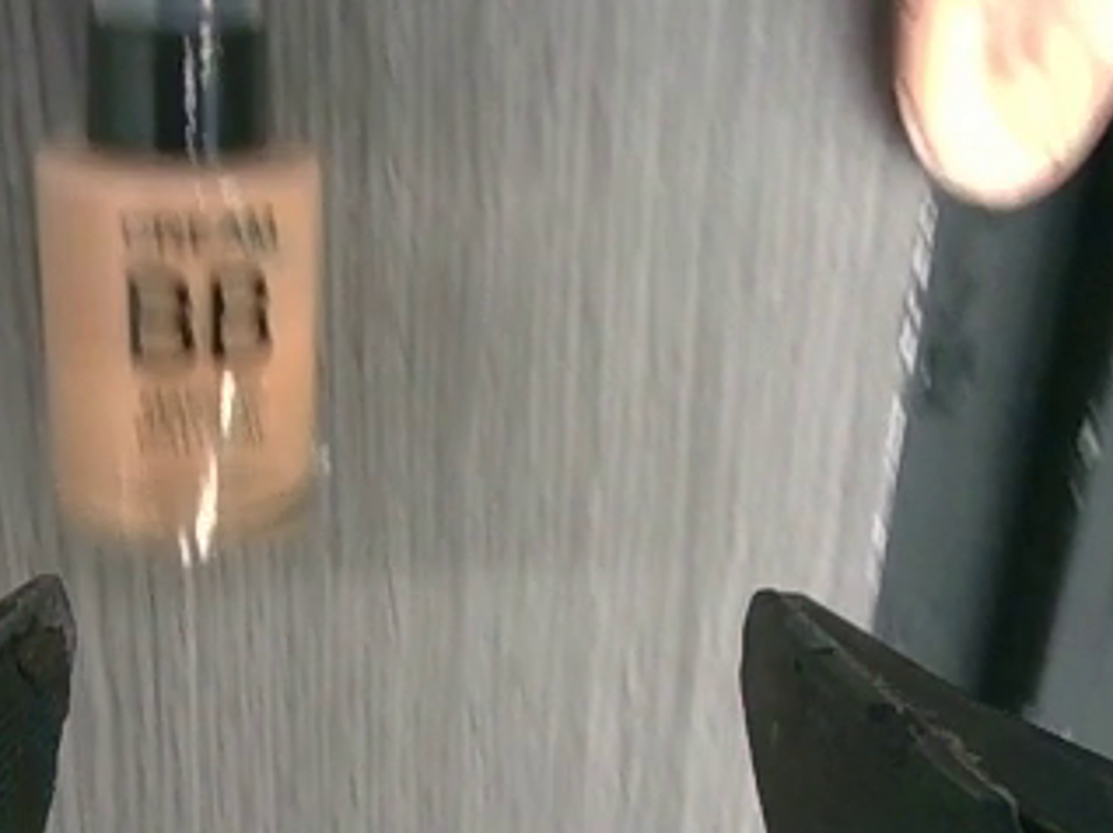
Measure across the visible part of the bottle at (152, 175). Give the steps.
True size ≈ 3.5 cm
Edge pixels: (36, 175), (320, 175)
Apparent size = 320 - 36 = 284 px
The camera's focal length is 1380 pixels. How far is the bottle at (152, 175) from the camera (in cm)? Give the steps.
Distance = focal length * true size / apparent size = 1380 * 3.5 / 284 = 17.0 cm
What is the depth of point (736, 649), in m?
0.24
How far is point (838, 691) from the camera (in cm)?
11.6
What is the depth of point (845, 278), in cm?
21.1
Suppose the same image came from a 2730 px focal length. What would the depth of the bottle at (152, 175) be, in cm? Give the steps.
Distance = focal length * true size / apparent size = 2730 * 3.5 / 284 = 33.6 cm
